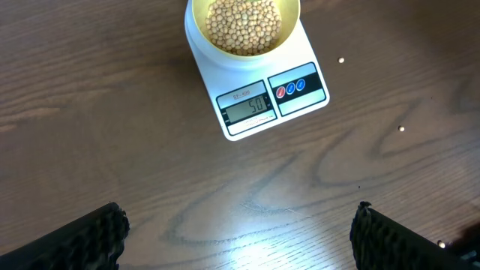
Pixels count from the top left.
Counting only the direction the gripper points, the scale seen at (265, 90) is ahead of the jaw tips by 9.6 in.
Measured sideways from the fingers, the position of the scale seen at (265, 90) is 1.2 in right.
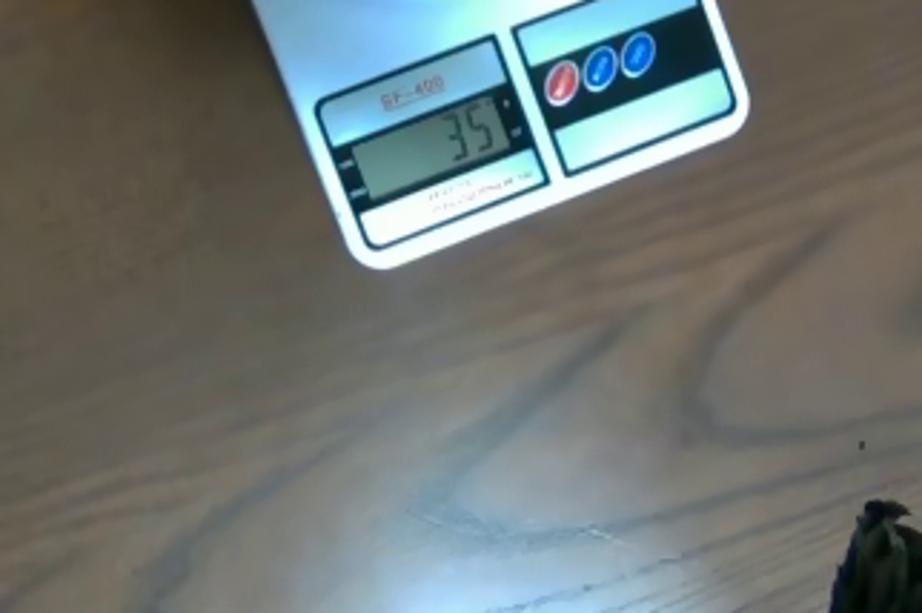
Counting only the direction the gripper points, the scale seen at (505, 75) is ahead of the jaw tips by 9.6 in.
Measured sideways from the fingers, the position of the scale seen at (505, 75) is 1.2 in right.
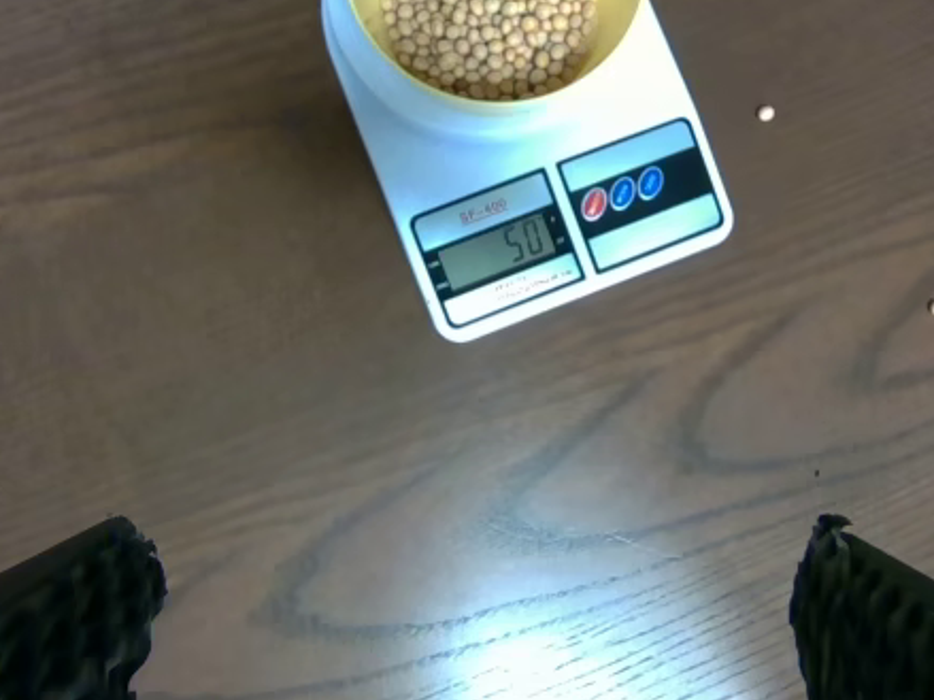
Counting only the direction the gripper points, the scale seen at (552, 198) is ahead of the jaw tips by 9.6 in.
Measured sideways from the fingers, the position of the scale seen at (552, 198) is 1.2 in right.
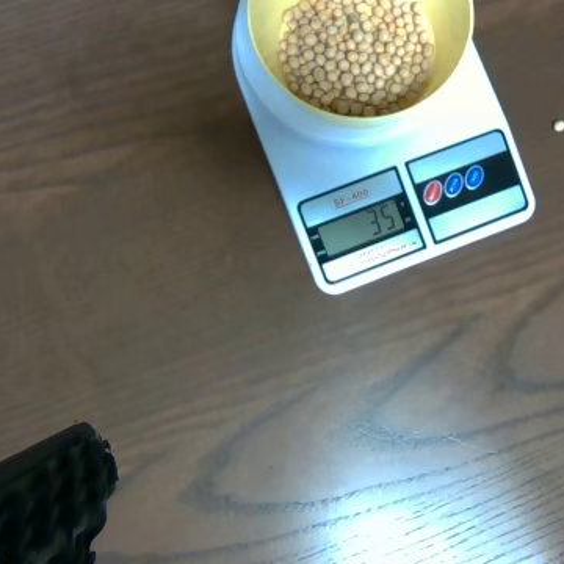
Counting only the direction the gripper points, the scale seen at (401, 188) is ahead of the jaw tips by 9.6 in.
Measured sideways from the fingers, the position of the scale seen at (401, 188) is 1.2 in right.
